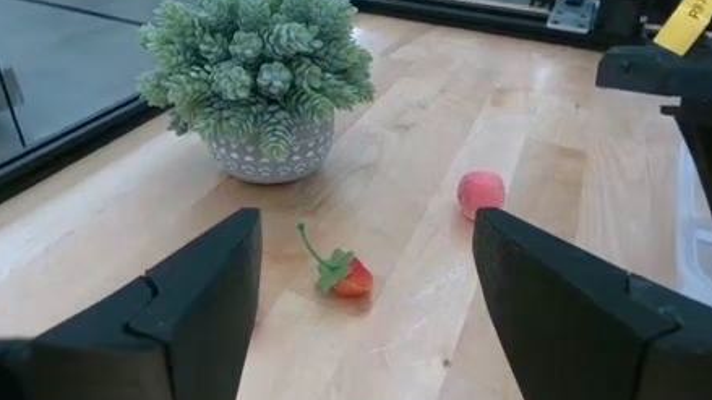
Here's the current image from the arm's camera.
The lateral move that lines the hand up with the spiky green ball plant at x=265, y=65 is five centimetres left.
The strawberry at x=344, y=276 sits eighteen centimetres from the gripper's fingertips.
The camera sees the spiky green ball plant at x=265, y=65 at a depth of thirty centimetres.
